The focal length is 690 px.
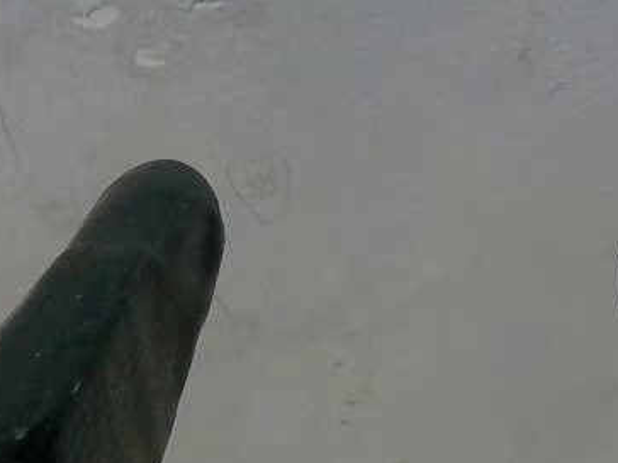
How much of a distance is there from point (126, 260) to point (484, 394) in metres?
0.433

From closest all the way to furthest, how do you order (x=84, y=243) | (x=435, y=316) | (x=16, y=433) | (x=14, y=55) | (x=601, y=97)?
(x=16, y=433), (x=84, y=243), (x=14, y=55), (x=601, y=97), (x=435, y=316)

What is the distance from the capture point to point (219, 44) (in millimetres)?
292

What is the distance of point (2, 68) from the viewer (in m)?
0.283

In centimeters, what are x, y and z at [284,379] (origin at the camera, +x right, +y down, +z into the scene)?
(-1.4, 8.7, 41.9)

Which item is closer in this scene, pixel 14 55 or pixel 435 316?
pixel 14 55

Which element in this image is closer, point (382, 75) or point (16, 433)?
point (16, 433)

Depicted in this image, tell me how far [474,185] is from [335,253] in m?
0.083

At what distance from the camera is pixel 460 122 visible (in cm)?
33.9

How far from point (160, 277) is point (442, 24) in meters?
0.258

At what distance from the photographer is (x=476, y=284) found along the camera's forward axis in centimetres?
40.8

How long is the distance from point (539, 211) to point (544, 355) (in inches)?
4.94

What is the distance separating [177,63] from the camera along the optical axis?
0.964 ft

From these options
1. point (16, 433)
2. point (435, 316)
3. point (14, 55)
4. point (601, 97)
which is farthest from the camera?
point (435, 316)

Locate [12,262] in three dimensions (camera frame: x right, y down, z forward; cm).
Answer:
(-13.6, 1.3, 33.9)

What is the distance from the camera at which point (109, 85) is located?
0.295 meters

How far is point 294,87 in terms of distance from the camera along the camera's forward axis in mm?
310

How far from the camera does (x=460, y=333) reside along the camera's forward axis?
16.95 inches

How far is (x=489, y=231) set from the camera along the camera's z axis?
38.6cm

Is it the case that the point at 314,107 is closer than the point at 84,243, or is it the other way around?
the point at 84,243

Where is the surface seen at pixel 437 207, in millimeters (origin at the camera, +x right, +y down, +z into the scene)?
(69, -13, 368)

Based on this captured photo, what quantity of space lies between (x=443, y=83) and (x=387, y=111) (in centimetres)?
3.0

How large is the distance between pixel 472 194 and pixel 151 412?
30.8cm
